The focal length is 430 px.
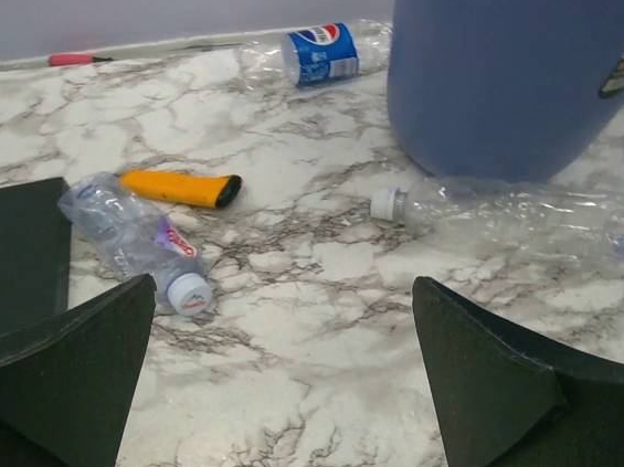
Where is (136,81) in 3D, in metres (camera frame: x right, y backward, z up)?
(-0.224, -0.542, 0.194)

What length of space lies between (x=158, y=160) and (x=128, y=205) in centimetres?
8.1

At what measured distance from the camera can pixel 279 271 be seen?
39.2cm

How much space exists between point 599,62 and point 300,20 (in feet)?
1.413

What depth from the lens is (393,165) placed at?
463mm

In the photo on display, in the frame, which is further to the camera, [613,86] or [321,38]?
[321,38]

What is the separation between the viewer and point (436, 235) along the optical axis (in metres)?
0.413

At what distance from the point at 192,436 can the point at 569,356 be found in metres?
0.298

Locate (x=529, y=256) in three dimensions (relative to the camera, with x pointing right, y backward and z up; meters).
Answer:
(0.201, -0.403, -0.022)

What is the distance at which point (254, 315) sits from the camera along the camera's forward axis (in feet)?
1.208

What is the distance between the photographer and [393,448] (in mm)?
312

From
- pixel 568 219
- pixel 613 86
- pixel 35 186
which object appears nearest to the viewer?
pixel 613 86

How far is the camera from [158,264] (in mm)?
354

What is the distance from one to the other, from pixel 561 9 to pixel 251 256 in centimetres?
29.3

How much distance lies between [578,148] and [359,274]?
0.219 metres

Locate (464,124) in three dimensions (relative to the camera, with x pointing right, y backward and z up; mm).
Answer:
(124, -355, 89)

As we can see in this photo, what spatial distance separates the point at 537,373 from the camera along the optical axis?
7.2 centimetres

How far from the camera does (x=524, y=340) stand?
9.0 centimetres

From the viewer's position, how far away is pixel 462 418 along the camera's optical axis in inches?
4.17

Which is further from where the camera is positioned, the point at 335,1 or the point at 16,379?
the point at 335,1

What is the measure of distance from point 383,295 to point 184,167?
24.9 centimetres

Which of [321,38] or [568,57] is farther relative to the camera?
[321,38]

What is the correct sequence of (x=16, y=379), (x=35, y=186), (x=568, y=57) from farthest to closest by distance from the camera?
1. (x=35, y=186)
2. (x=568, y=57)
3. (x=16, y=379)
